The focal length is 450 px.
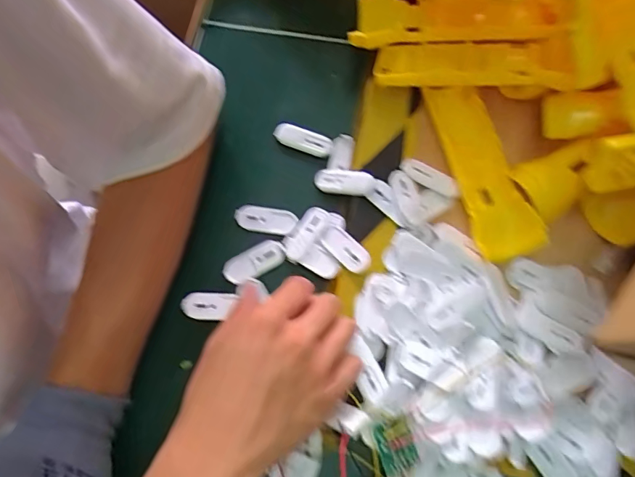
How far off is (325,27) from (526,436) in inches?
14.17

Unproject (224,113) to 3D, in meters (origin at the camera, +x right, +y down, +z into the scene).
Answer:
(-0.080, -0.108, 0.389)

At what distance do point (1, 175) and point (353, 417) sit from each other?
0.25 metres

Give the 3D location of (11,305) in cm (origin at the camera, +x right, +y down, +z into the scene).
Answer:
(-21.0, 4.6, 31.4)

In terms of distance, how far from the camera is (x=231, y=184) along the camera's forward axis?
37.8cm

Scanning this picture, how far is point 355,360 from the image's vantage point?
0.30 metres

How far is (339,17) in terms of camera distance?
392 millimetres

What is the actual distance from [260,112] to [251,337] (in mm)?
206

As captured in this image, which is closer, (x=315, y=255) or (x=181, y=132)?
(x=181, y=132)

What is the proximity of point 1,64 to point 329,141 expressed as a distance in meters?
0.23

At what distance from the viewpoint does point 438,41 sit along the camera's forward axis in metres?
0.35

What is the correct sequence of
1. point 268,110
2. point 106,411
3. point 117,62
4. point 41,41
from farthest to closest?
point 268,110
point 106,411
point 117,62
point 41,41

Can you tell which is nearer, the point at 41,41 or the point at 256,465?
the point at 41,41

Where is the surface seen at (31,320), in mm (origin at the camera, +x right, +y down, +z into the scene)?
(-207, 59, 330)

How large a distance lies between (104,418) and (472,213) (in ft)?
0.98

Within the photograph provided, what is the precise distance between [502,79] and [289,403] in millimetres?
279

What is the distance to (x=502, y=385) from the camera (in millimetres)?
300

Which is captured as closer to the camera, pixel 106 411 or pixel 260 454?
pixel 260 454

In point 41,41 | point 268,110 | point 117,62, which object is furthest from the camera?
point 268,110

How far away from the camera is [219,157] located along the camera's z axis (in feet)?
1.26

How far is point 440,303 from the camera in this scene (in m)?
0.32

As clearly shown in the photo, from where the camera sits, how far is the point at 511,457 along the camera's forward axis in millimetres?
296

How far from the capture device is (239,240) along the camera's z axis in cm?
36.7
